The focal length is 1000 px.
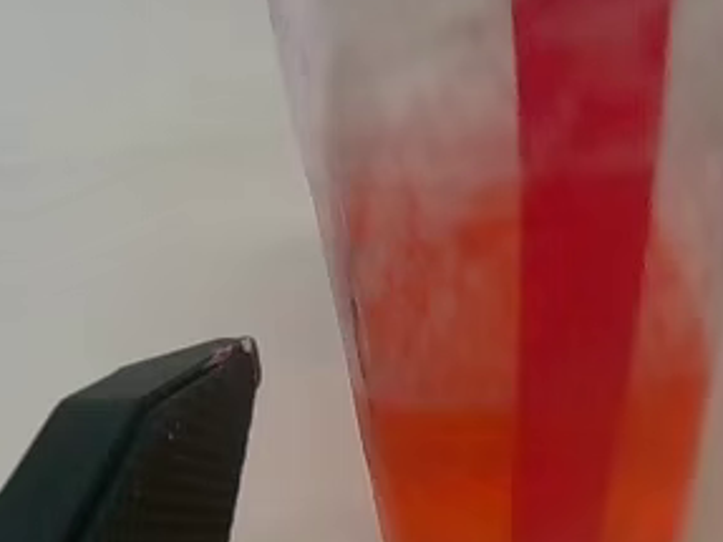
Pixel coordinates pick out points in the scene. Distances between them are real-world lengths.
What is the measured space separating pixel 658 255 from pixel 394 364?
0.030 m

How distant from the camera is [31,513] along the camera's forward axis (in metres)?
0.070

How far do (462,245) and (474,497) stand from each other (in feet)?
0.118

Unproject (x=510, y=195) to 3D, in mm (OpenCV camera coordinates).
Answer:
(14, -7, 91)

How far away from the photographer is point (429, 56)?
0.085 meters

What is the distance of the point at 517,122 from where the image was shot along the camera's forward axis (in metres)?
0.087

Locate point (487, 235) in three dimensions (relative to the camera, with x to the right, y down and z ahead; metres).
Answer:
(0.012, -0.003, 0.094)

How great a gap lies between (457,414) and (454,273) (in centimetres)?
1.9

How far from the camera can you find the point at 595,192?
0.091 metres

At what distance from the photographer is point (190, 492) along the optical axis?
0.278 feet

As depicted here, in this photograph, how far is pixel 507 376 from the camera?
0.342 ft

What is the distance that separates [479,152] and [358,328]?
0.026 m

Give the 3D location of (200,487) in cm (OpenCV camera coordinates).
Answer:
(-1.3, 1.9, 8.8)

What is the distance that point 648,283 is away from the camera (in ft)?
0.322

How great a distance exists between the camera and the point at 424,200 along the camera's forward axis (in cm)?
9.3

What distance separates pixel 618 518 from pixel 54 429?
7.2 cm

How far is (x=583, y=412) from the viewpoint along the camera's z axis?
0.353 ft
